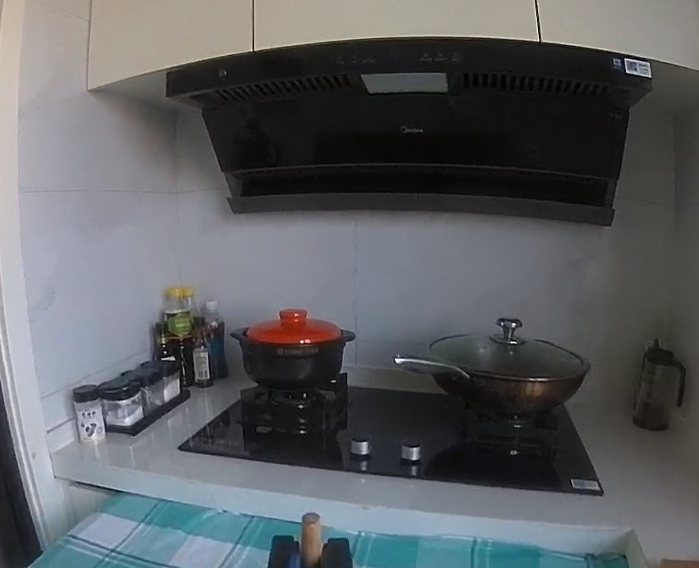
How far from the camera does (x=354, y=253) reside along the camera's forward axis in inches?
50.04

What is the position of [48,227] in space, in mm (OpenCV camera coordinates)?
(-558, -135, 871)

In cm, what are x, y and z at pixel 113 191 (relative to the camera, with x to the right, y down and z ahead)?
(-51.5, -23.0, 107.4)

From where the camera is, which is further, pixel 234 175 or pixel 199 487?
pixel 234 175

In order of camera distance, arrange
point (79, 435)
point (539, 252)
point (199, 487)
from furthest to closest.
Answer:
point (539, 252) → point (79, 435) → point (199, 487)

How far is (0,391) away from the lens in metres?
0.765

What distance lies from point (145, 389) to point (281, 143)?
60.1cm

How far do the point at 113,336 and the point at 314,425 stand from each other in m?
0.494

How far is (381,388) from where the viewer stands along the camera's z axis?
1.224 metres

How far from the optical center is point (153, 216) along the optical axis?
1.236 m

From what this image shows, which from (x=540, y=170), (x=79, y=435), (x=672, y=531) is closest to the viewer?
(x=672, y=531)

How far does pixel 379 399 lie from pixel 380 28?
2.546 feet

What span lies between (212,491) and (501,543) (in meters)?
0.459

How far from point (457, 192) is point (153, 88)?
2.288ft

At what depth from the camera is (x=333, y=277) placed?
1.286 metres

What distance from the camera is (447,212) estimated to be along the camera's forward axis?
3.978 feet

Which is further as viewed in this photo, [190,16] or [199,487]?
[190,16]

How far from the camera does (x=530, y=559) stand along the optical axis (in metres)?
0.629

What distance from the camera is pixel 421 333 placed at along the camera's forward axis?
1.253 meters

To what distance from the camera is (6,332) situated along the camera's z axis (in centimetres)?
75.6

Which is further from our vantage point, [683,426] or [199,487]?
[683,426]

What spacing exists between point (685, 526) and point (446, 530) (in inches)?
15.09

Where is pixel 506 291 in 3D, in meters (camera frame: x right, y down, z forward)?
(0.368, 0.006, 1.198)
